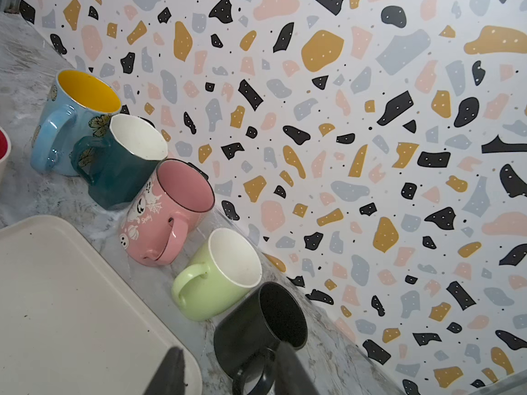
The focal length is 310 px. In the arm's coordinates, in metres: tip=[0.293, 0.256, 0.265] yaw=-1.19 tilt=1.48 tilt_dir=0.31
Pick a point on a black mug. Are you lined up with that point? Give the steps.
Black mug: pixel (247, 360)
Spot straight below the gripper: below the picture
Offset right in the picture ≈ 0.173 m
Offset up in the picture ≈ 0.150 m
Picture right, in the arm's axes = (cos(yaw), sin(yaw)) = (cos(-1.19), sin(-1.19)) = (0.372, -0.928)
Picture up, in the arm's axes = (-sin(yaw), cos(yaw)) = (0.928, 0.372)
Move = offset right × picture right + offset up × picture up = 0.173 × (0.372, -0.928) + 0.150 × (0.928, 0.372) = (0.204, -0.105) m
Goal = tip + move = (0.293, 0.256) + (0.204, -0.105) = (0.497, 0.151) m
Length of the move = √(0.204² + (-0.105)²) = 0.229 m
Lined up (within 0.02 m)? 0.229 ≥ 0.02, so no
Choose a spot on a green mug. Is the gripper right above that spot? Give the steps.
Green mug: pixel (220, 274)
Spot straight below the gripper: below the picture
Offset right in the picture ≈ 0.093 m
Offset up in the picture ≈ 0.188 m
Picture right, in the arm's axes = (cos(yaw), sin(yaw)) = (cos(-1.19), sin(-1.19)) = (0.372, -0.928)
Picture up, in the arm's axes = (-sin(yaw), cos(yaw)) = (0.928, 0.372)
Move = offset right × picture right + offset up × picture up = 0.093 × (0.372, -0.928) + 0.188 × (0.928, 0.372) = (0.209, -0.016) m
Goal = tip + move = (0.293, 0.256) + (0.209, -0.016) = (0.502, 0.240) m
Length of the move = √(0.209² + (-0.016)²) = 0.210 m
Lined up (within 0.02 m)? 0.210 ≥ 0.02, so no
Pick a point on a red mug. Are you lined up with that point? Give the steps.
Red mug: pixel (171, 202)
Spot straight below the gripper: below the picture
Offset right in the picture ≈ 0.012 m
Offset up in the picture ≈ 0.238 m
Picture right, in the arm's axes = (cos(yaw), sin(yaw)) = (cos(-1.19), sin(-1.19)) = (0.372, -0.928)
Picture up, in the arm's axes = (-sin(yaw), cos(yaw)) = (0.928, 0.372)
Move = offset right × picture right + offset up × picture up = 0.012 × (0.372, -0.928) + 0.238 × (0.928, 0.372) = (0.225, 0.077) m
Goal = tip + move = (0.293, 0.256) + (0.225, 0.077) = (0.518, 0.333) m
Length of the move = √(0.225² + 0.077²) = 0.238 m
Lined up (within 0.02 m)? 0.238 ≥ 0.02, so no
